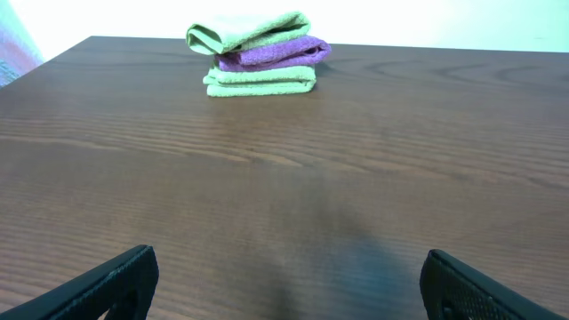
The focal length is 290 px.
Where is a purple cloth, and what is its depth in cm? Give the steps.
Position in the image: (303, 52)
Opposite edges: (218, 63), (329, 47)
Size in pixels = sqrt((329 - 218)^2 + (63 - 47)^2) = 112 px
Actual size: about 16.2 cm
Depth = focal length * actual size / size in pixels = 290 * 16.2 / 112 = 41.9 cm
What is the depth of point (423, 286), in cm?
9.4
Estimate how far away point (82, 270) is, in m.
0.238
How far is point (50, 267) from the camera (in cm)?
24.1
